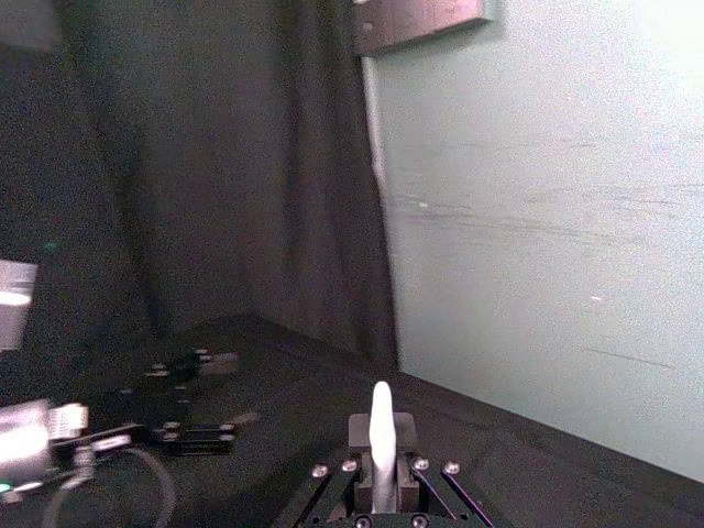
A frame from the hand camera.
In camera coordinates, point (x=507, y=362) has a depth of 83.3 centimeters.
Straight-line distance, point (x=75, y=188) to point (x=397, y=410): 59.8 centimeters.
The camera sees point (x=525, y=69) at a depth of 66.8 centimeters.
The depth at point (x=404, y=120) is 84.8 centimeters.
Of point (x=285, y=461) and point (x=515, y=72), the one with the larger depth is point (x=515, y=72).
